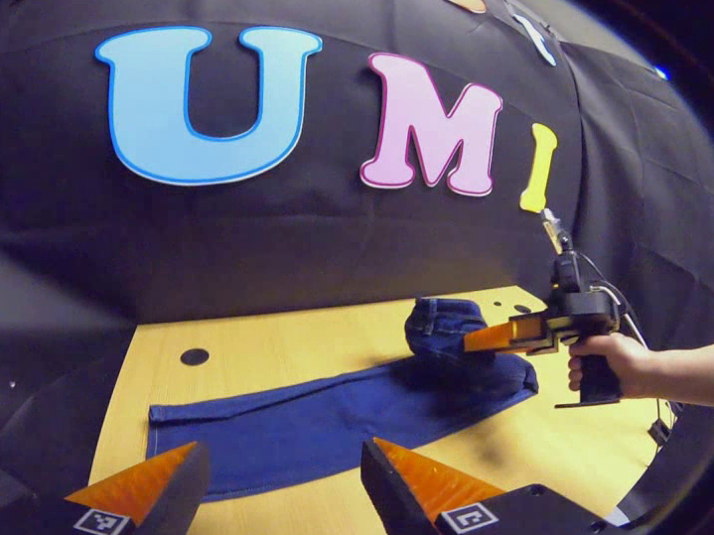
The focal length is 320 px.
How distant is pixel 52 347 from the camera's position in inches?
13.57

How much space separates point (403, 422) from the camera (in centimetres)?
40.0

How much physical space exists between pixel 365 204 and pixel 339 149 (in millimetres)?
125

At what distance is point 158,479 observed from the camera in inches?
3.07

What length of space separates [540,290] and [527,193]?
1.498 ft

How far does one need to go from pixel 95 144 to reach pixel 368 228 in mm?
482

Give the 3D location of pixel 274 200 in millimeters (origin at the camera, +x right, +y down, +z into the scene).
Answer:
(-124, -123, 478)

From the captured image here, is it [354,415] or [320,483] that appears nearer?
[320,483]

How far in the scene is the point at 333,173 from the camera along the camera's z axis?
19.36 inches

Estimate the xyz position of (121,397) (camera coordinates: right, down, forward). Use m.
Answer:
(-0.343, 0.217, 0.338)

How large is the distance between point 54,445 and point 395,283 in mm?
800

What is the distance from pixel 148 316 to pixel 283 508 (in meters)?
0.47

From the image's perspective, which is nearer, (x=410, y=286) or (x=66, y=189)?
(x=66, y=189)

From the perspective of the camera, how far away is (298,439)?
0.34 meters

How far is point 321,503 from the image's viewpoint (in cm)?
25.3

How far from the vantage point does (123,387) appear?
1.181ft

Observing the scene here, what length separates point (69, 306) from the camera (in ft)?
1.26

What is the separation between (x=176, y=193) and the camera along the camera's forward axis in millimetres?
398

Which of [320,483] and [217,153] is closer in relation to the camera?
[320,483]

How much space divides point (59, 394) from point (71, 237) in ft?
1.10

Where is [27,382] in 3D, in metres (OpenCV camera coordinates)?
(-0.554, 0.212, 0.284)
